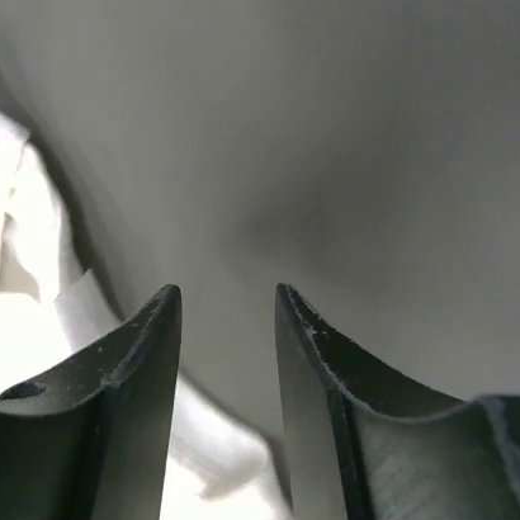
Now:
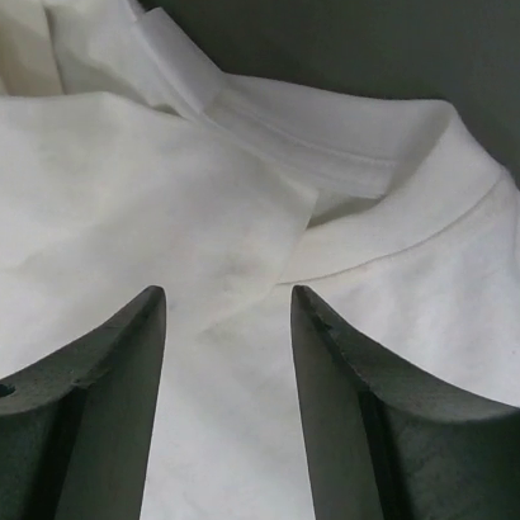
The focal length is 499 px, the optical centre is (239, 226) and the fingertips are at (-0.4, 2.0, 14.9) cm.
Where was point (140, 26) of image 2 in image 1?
[69, 291]
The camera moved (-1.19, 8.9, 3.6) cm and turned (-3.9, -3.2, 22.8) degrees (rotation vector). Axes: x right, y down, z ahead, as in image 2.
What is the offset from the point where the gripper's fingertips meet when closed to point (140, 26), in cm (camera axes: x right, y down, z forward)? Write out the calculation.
Same point in image 1: (69, 291)
Lens distortion: small
Without the rotation = (69, 291) rotated by (3.9, 3.2, -22.8) degrees = (131, 311)
Shift in y = 311 - 26 = 285 px
Pixels from centre = 311 - 226 = 85 px
Depth = (focal length * move down - pixels from centre * move ahead) / shift = (499 * 8.9 - 85 * 3.6) / 285 = (4441.1 - 306) / 285 = 4135.1 / 285 = 14.5 cm
Right of the camera = (x - centre x) * depth / focal length = (140 - 239) * 14.5 / 499 = -2.9 cm
Down from the camera = (y - centre y) * depth / focal length = (26 - 226) * 14.5 / 499 = -5.8 cm
Offset = (right, down, depth) - fingertips = (-2.9, -5.8, 14.5) - (-0.4, 2.0, 14.9) = (-2.5, -7.8, -0.4) cm
Would closing now pinch that exact spot? no
